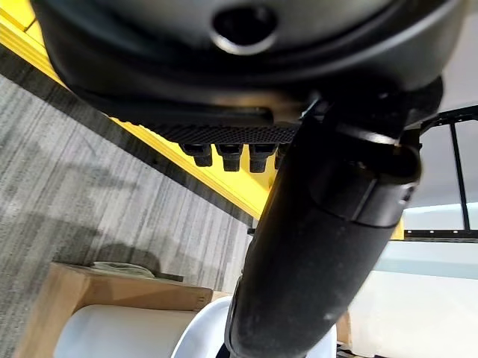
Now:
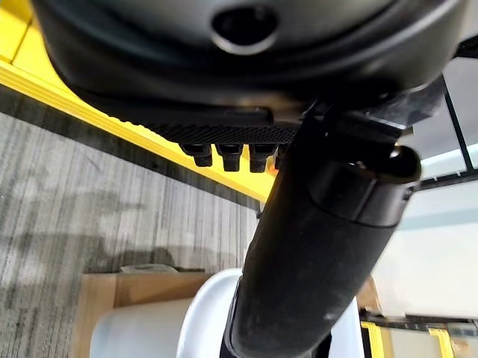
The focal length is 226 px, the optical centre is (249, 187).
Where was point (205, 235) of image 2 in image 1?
[191, 241]
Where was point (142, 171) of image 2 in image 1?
[140, 165]
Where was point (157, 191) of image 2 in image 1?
[152, 188]
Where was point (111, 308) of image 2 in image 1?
[71, 308]
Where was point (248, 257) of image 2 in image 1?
on the gripper
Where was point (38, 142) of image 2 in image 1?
[37, 115]
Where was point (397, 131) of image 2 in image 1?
on the gripper
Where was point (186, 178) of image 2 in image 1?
[184, 181]
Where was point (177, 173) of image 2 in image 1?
[176, 174]
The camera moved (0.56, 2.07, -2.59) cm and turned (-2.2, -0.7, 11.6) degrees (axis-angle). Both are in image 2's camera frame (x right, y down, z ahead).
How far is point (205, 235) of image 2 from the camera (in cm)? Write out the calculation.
Same point in image 1: (191, 241)
Lens distortion: small
With the camera's turn undone = (191, 241) rotated by (2.2, 0.7, -11.6) degrees = (205, 242)
Parallax in y = 242 - 235 = 7 px, too small to triangulate
Estimated depth: about 77.0 cm
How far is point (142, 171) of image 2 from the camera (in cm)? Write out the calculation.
Same point in image 1: (140, 165)
Lens distortion: small
With the camera's turn undone = (140, 165) rotated by (2.2, 0.7, -11.6) degrees = (140, 178)
Parallax in y = 178 - 171 = 7 px, too small to triangulate
Estimated depth: about 64.5 cm
